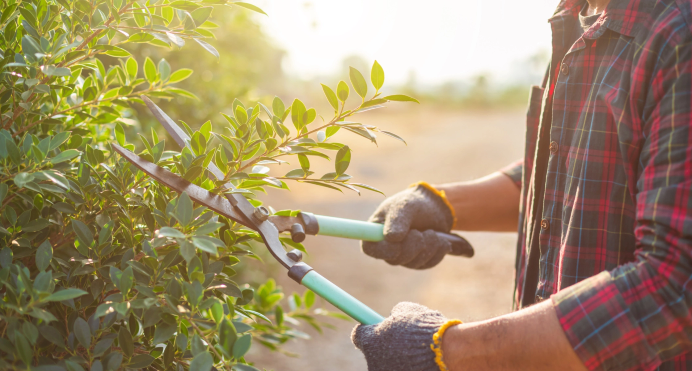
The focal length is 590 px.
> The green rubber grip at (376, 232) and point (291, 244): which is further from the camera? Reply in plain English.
Of the green rubber grip at (376, 232) and point (291, 244), the one sitting further away is the green rubber grip at (376, 232).
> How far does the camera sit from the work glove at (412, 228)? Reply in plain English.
By my estimate, the work glove at (412, 228) is 916 mm from the camera.
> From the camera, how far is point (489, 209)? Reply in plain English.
The depth of point (489, 209) is 959 mm.
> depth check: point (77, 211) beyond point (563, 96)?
No
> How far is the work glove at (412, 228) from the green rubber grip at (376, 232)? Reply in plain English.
From the work glove at (412, 228) to the green rubber grip at (376, 232) it is 85 mm.
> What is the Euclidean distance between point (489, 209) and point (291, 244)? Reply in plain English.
The actual distance between point (489, 209) and point (291, 244) is close to 398 mm.
